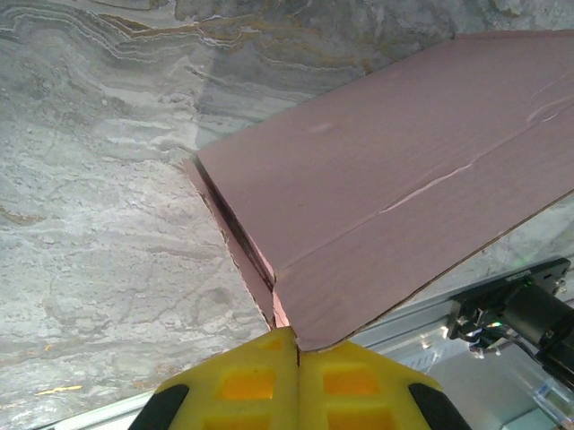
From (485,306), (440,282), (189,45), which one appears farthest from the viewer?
(485,306)

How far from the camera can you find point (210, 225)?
0.23m

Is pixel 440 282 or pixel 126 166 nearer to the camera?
pixel 126 166

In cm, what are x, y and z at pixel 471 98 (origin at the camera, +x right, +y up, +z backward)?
(7.3, 4.7, -14.2)

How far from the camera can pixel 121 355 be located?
25.5 cm

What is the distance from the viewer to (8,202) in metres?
0.18

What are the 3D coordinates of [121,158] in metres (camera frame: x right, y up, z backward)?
(-0.094, 0.032, -0.194)

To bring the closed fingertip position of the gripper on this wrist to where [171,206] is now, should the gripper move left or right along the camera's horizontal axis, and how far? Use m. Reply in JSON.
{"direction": "left", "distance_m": 0.076}

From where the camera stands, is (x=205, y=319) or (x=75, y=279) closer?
(x=75, y=279)

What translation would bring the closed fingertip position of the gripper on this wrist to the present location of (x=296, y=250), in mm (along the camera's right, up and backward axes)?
(0, 25, -5)

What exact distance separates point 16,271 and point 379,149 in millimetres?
210

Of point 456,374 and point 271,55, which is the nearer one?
point 271,55

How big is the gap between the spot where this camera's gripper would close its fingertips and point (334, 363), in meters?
0.02

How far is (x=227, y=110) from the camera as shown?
0.673ft

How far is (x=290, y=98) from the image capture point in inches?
8.53

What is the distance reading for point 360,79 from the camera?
0.22m

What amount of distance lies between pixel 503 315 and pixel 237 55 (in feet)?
1.45

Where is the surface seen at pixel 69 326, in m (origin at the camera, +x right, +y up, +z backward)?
(-0.145, -0.073, -0.228)

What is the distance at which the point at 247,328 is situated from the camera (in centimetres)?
29.3

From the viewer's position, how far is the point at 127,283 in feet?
0.76

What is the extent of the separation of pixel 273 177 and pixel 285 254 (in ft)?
0.15

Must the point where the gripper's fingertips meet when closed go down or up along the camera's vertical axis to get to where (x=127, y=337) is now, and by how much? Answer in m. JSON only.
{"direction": "down", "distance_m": 0.052}

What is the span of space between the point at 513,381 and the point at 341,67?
2.160 ft

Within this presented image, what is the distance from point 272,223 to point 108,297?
6.80 inches

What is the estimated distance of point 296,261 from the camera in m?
0.10

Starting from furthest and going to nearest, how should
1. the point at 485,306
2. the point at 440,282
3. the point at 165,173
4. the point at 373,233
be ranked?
the point at 485,306 > the point at 440,282 > the point at 165,173 > the point at 373,233

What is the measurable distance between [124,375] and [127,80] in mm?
214
